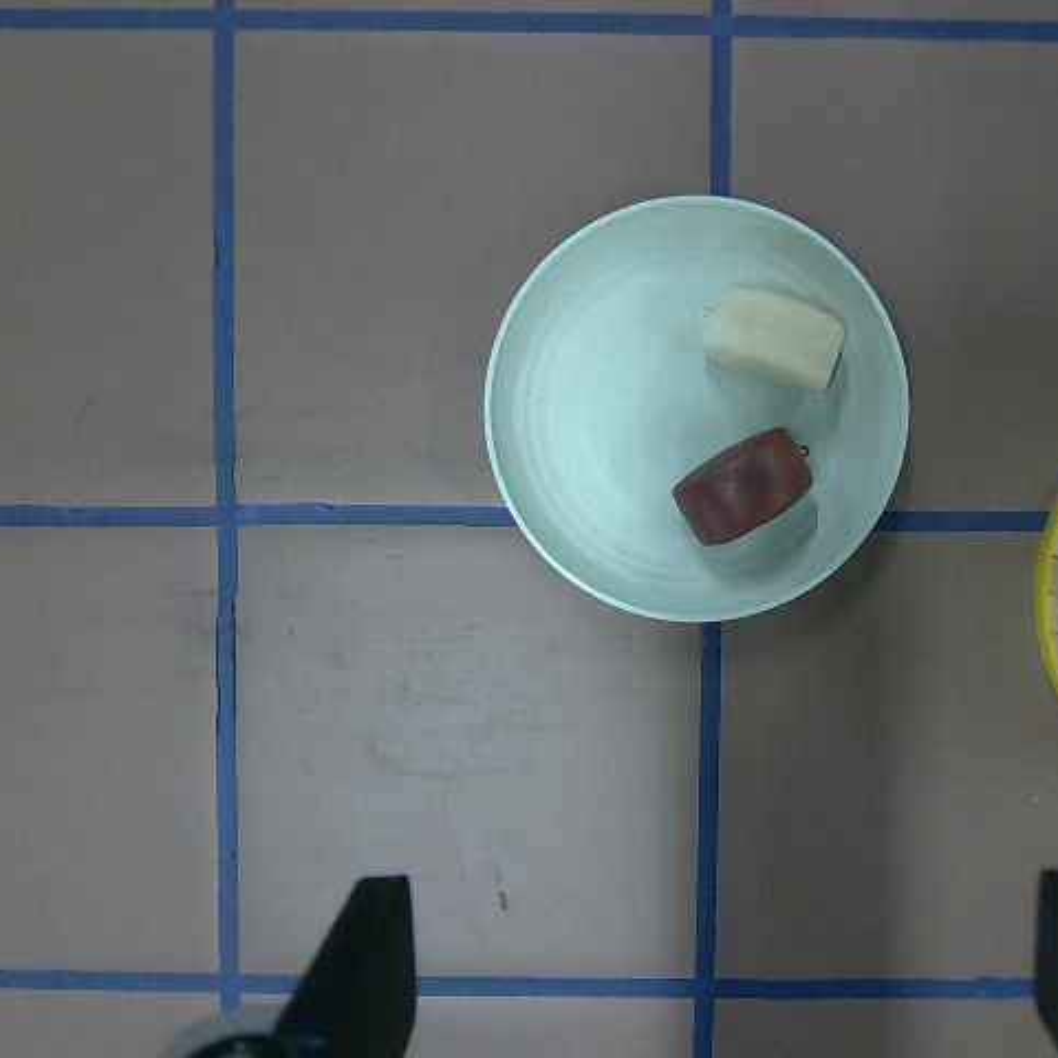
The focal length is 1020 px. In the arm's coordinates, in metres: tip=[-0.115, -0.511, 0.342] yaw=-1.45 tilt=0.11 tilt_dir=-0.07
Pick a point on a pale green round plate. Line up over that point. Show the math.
Pale green round plate: at (605, 397)
Where the gripper would land: (656, 642)
Gap right in the image ~ -0.024 m
Gap up in the image ~ 0.122 m
Image right, in the arm's axes = (cos(yaw), sin(yaw)) = (cos(-1.45), sin(-1.45)) = (0.121, -0.993)
Image up, in the arm's axes = (-sin(yaw), cos(yaw)) = (0.993, 0.121)
Move = gap right * image right + gap up * image up = -0.024 * (0.121, -0.993) + 0.122 * (0.993, 0.121) = (0.118, 0.039) m
New position = tip + move = (-0.115, -0.511) + (0.118, 0.039) = (0.003, -0.472) m
Distance to move = sqrt(0.118**2 + 0.039**2) = 0.124 m
Lined up before the move (within 0.02 m)? 0.124 >= 0.02, so no
